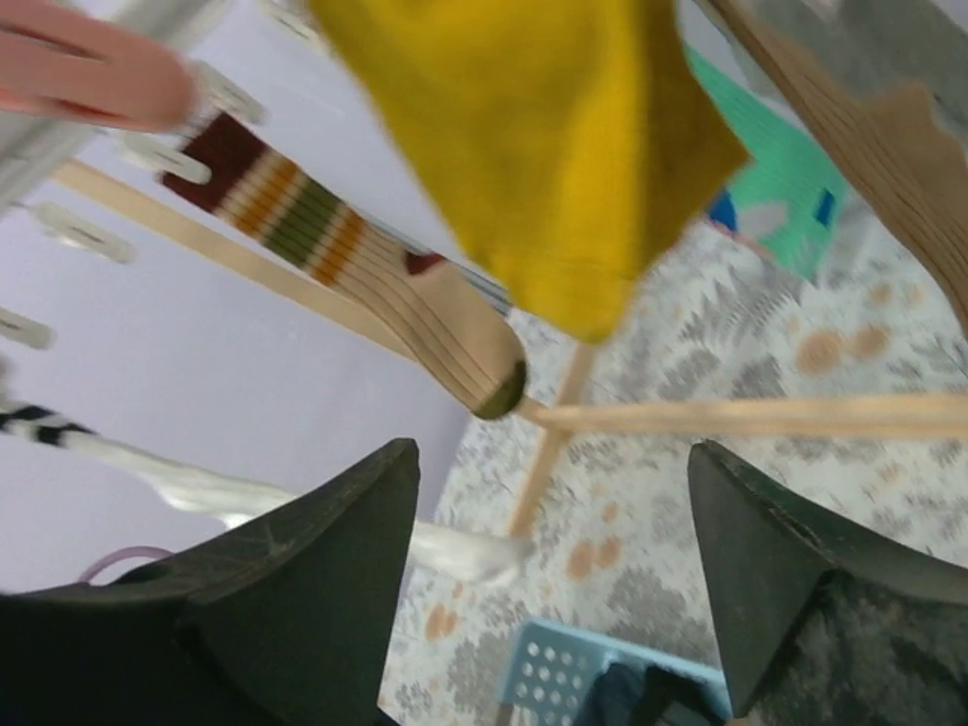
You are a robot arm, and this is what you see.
<question>The gripper needs to line up with the brown ribbed sock at column 896, row 155; what side-to-side move does that take?
(A) left: 14.7 cm (B) right: 14.7 cm</question>
<answer>(B) right: 14.7 cm</answer>
<question>Is the tool tip left of the pink clip?
(A) Yes (B) No</question>
<answer>(B) No</answer>
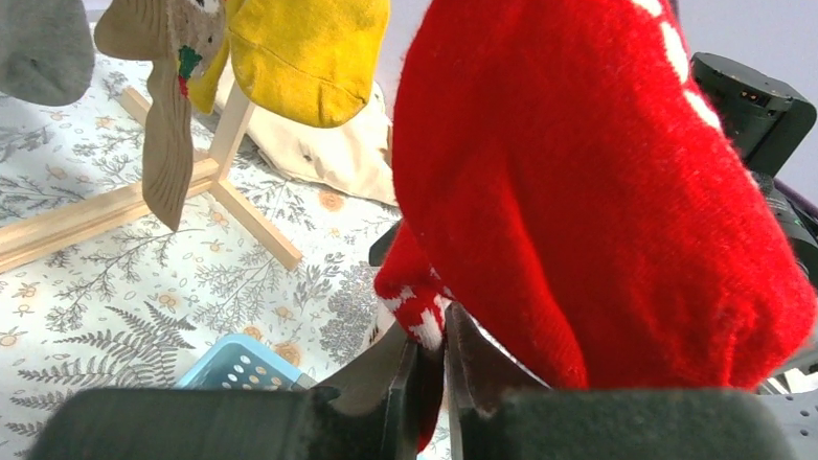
<question>The gripper needs to line up with the basket at column 242, row 366; what side-to-side move does that take?
(A) right: 15.7 cm (B) left: 15.7 cm</question>
<answer>(B) left: 15.7 cm</answer>
<question>Is the tool tip left of the red sock at column 592, row 230?
(A) Yes (B) No</question>
<answer>(A) Yes</answer>
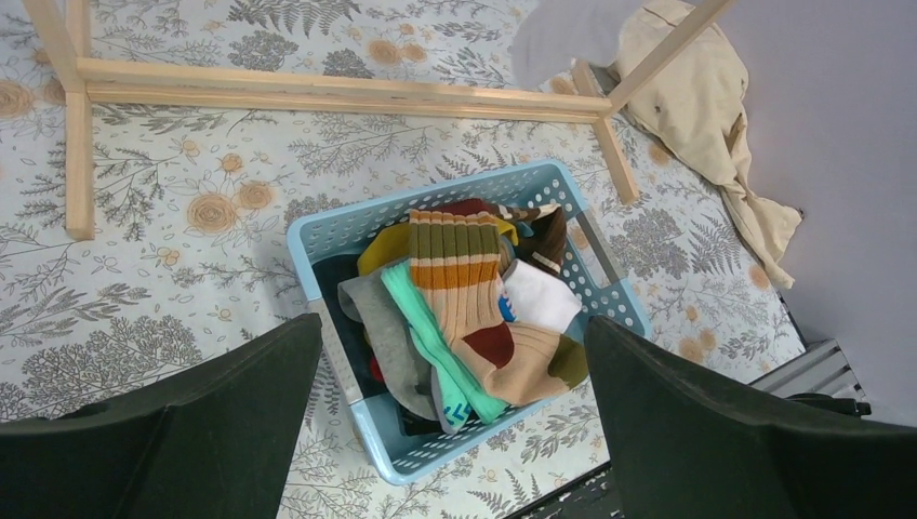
<question>The gripper needs to line up with the blue basket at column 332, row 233; what side-to-side move does that take?
(A) left: 10.6 cm (B) right: 10.6 cm</question>
<answer>(A) left: 10.6 cm</answer>
<question>Is the tool tip left of the mint-green sock at column 488, row 406?
(A) Yes (B) No</question>
<answer>(A) Yes</answer>
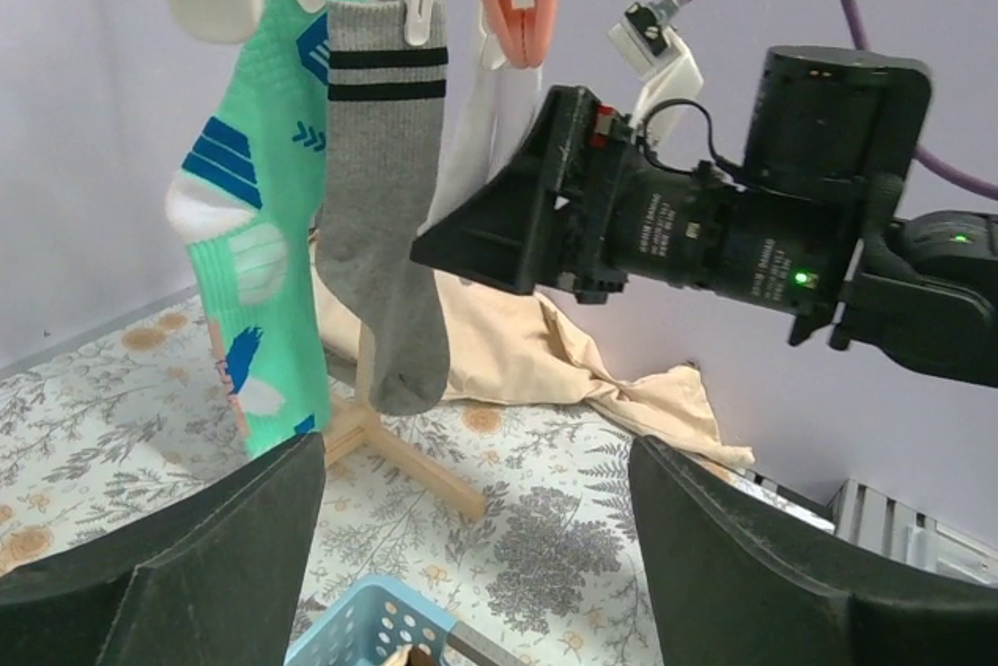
<question>The gripper needs to line up with the grey black-striped sock at column 389, row 74; what side-to-side move does that take?
(A) right: 4.7 cm (B) left: 4.7 cm</question>
<answer>(B) left: 4.7 cm</answer>
<question>Is the tool tip left of the white clip at column 417, row 38?
(A) No (B) Yes</question>
<answer>(A) No</answer>
